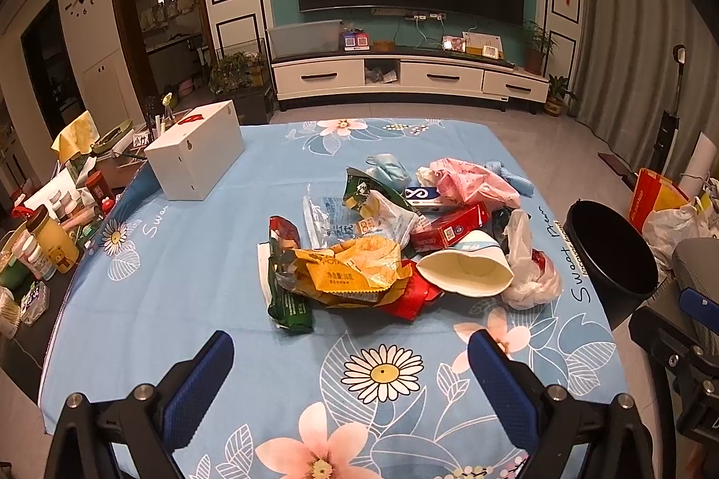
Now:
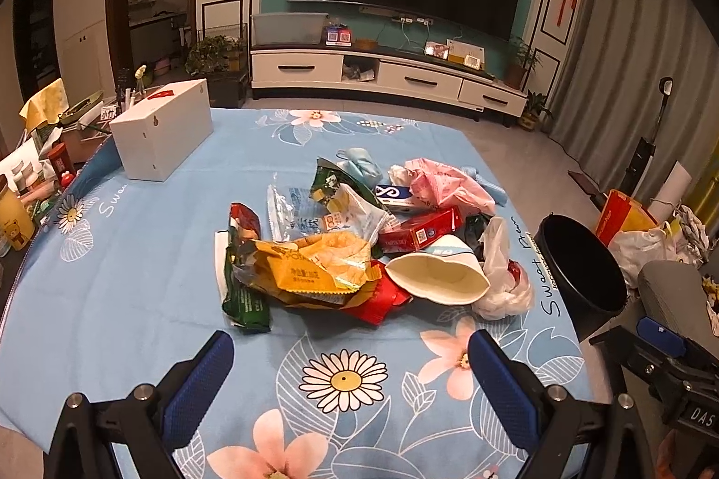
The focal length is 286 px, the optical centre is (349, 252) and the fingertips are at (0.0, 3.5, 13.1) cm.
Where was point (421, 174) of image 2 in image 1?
[446, 174]
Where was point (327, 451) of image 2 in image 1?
[366, 440]
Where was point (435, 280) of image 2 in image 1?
[466, 274]
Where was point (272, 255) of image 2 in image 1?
[310, 261]
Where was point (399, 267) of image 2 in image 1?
[430, 264]
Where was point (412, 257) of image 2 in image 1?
[441, 254]
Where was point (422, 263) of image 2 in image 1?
[453, 259]
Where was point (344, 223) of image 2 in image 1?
[377, 227]
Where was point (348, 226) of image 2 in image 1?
[381, 229]
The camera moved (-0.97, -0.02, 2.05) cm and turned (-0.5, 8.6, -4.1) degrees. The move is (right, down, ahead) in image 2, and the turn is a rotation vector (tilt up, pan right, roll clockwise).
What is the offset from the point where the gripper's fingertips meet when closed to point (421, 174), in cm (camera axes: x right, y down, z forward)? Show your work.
Same point in image 1: (446, 174)
Lens distortion: too large to triangulate
Estimated depth ≈ 32.0 cm
Right of the camera ≈ 8.4 cm
Down from the camera ≈ -9.2 cm
Offset = (right, down, depth) - fingertips = (8.4, -9.2, 32.0) - (0.0, 3.5, 13.1) = (8.4, -12.7, 18.9) cm
Between the fingers? no
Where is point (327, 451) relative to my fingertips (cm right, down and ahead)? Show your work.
Same point in image 1: (366, 440)
Lens distortion: too large to triangulate
Estimated depth ≈ 18.6 cm
Right of the camera ≈ -1.8 cm
Down from the camera ≈ 15.8 cm
Offset = (right, down, depth) - fingertips = (-1.8, 15.8, 18.6) - (0.0, 3.5, 13.1) = (-1.8, 12.3, 5.5) cm
Between the fingers? no
